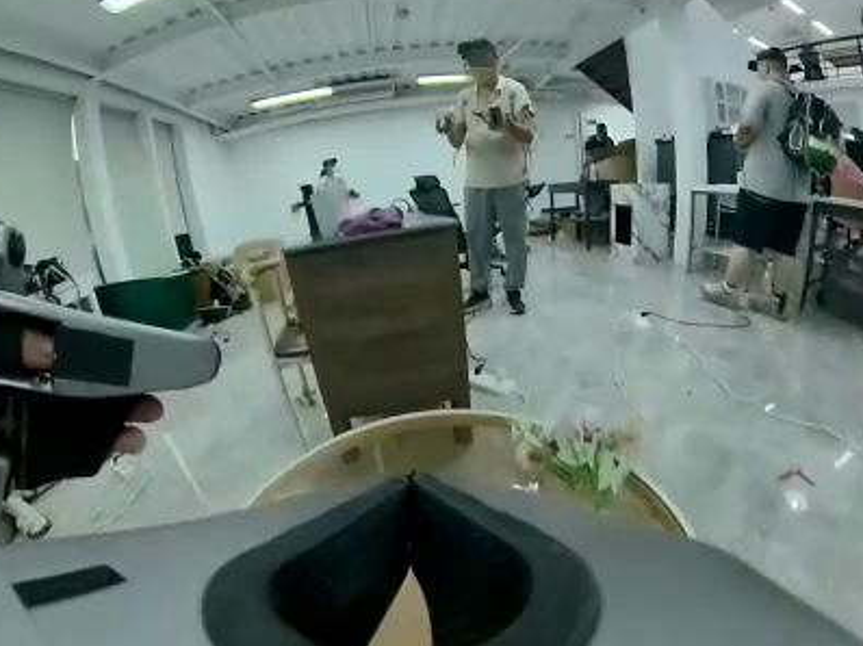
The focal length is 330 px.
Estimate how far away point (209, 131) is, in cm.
448.5
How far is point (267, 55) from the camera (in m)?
3.168
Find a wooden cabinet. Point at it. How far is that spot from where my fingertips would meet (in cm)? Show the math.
Where the fingertips would meet: pixel (393, 466), depth ≈ 10.7 cm
Wooden cabinet: pixel (374, 328), depth ≈ 92.2 cm
Forward = object depth - fingertip depth = 92.2 - 10.7 = 81.5 cm
Right of the fingertips ≈ -10.6 cm
Down from the fingertips ≈ -0.7 cm
Straight-line distance = √(forward² + right² + down²) = √(81.5² + (-10.6)² + (-0.7)²) = 82.2 cm
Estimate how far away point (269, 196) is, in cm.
516.4
